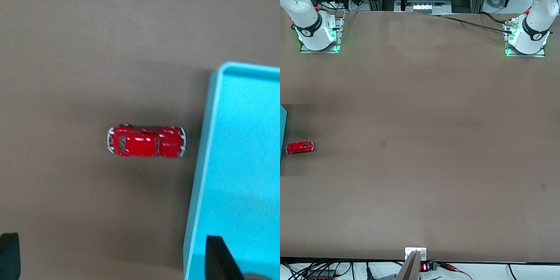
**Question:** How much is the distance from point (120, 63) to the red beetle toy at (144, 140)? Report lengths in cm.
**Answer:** Approximately 12.0 centimeters.

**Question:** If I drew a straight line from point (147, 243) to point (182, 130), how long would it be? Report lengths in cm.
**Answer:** Straight line: 19.7 centimeters.

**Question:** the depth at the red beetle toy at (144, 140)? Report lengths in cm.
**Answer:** That's 45.4 centimeters.

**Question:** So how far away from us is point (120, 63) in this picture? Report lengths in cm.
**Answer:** The depth is 46.5 centimeters.

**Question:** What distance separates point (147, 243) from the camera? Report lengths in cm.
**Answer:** 52.6 centimeters or so.

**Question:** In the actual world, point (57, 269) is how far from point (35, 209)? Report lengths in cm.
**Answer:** The distance is about 11.2 centimeters.

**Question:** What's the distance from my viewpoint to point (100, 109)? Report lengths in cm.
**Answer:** 48.1 centimeters, roughly.

